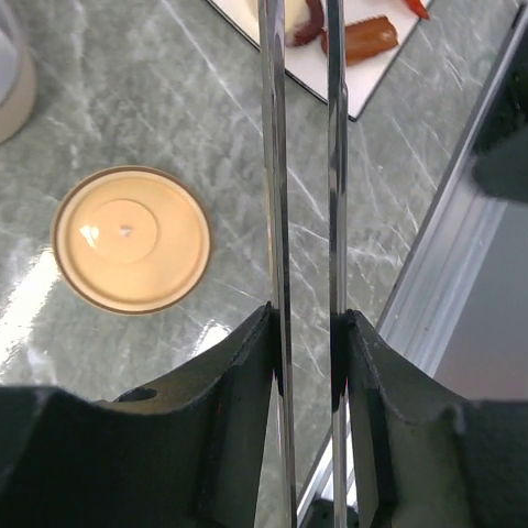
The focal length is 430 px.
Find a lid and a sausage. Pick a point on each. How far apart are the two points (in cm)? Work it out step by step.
Lid: at (132, 239), depth ≈ 32.1 cm
Sausage: at (358, 39), depth ≈ 39.5 cm
Offset across the image ≈ 25.7 cm
Depth offset = 39.5 - 32.1 = 7.4 cm
Total distance = √(offset across the image² + depth offset²) = √(25.7² + 7.4²) = 26.7 cm
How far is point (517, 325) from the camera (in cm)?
53.4
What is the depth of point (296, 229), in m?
0.41
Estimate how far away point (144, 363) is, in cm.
35.6
